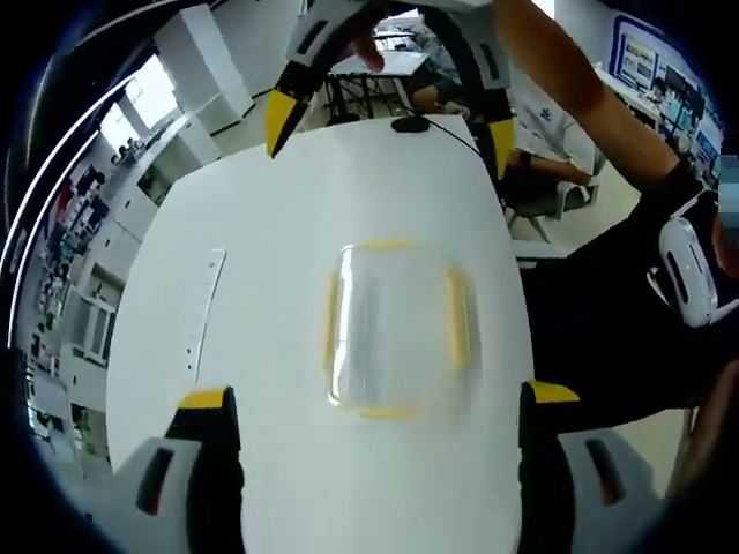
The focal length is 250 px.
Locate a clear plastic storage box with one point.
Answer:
(393, 330)

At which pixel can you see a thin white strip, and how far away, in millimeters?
(203, 312), 406 millimeters

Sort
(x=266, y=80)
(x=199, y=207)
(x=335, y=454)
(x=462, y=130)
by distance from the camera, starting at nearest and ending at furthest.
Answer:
(x=335, y=454), (x=462, y=130), (x=199, y=207), (x=266, y=80)

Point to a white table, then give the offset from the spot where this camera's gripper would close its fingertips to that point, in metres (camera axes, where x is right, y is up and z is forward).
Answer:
(254,208), offset (-0.284, 0.211, 0.387)

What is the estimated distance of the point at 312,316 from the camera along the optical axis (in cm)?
36.2

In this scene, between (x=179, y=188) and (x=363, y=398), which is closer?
(x=363, y=398)

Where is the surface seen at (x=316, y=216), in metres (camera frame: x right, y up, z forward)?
(-0.114, 0.116, 0.455)

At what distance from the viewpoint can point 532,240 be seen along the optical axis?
1.131 metres

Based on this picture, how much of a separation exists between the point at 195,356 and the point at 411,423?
1.351 ft

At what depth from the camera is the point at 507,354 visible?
0.286 metres

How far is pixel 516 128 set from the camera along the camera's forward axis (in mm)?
777

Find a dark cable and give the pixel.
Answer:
(445, 129)

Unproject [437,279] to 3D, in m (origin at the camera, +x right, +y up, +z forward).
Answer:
(0.091, -0.006, 0.355)

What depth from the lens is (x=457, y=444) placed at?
24.5 centimetres

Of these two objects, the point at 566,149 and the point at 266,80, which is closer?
the point at 566,149

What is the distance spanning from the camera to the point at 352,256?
0.397m

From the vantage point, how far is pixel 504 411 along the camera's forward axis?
0.252 meters

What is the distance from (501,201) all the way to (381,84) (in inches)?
92.12

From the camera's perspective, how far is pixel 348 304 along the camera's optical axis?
362 mm

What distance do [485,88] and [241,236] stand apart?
0.520m

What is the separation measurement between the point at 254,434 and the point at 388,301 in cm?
30.3
